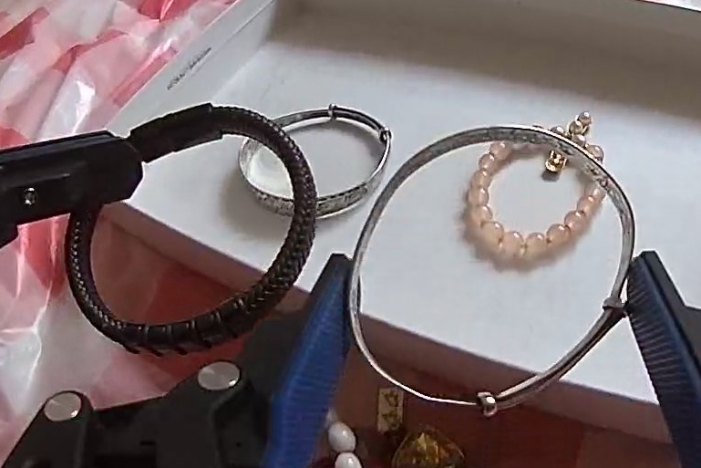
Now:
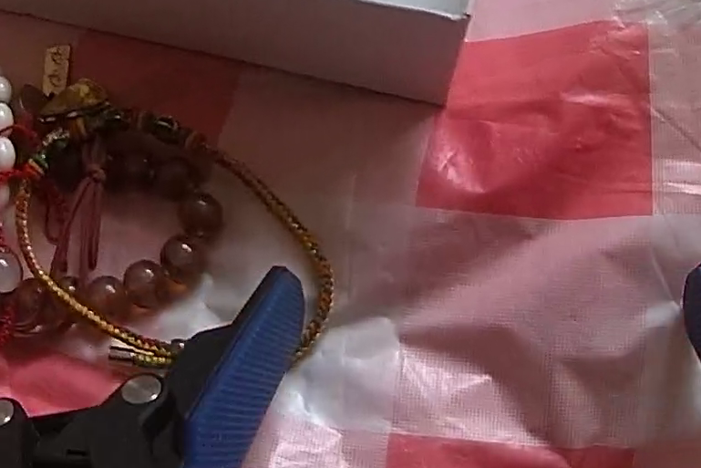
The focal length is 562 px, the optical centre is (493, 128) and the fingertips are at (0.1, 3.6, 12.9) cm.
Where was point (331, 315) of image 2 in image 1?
out of view
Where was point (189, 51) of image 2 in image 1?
[532, 409]
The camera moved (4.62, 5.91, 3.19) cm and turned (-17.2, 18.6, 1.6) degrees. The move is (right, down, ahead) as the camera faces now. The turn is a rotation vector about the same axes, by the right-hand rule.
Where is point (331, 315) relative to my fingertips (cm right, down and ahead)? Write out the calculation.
Match in image 1: out of view, so can't triangulate
Depth ≈ 11.8 cm
Right of the camera ≈ -3.7 cm
Down from the camera ≈ 4.2 cm
From the fingertips = (right, down, depth) - fingertips = (-3.7, 4.2, 11.8) - (0.1, 3.6, 12.9) = (-3.8, 0.6, -1.1) cm
Would the fingertips close on that exact spot? maybe
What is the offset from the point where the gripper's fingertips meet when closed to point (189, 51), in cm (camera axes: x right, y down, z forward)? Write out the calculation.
Match in image 1: (532, 409)
Lens distortion: too large to triangulate
Depth ≈ 14.2 cm
Right of the camera ≈ -8.7 cm
Down from the camera ≈ -2.2 cm
From the fingertips = (right, down, depth) - fingertips = (-8.7, -2.2, 14.2) - (0.1, 3.6, 12.9) = (-8.8, -5.8, 1.3) cm
Would the fingertips close on that exact spot? no
